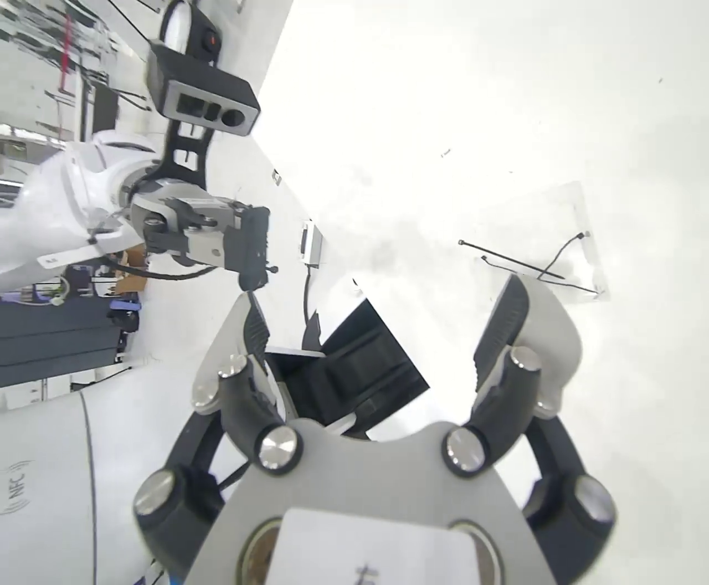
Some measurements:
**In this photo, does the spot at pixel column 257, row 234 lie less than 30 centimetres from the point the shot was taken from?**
yes

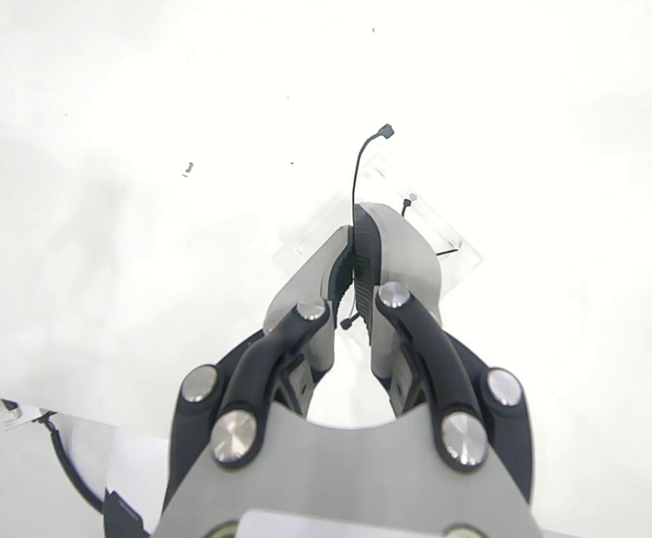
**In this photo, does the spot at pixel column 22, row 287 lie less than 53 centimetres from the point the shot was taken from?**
yes

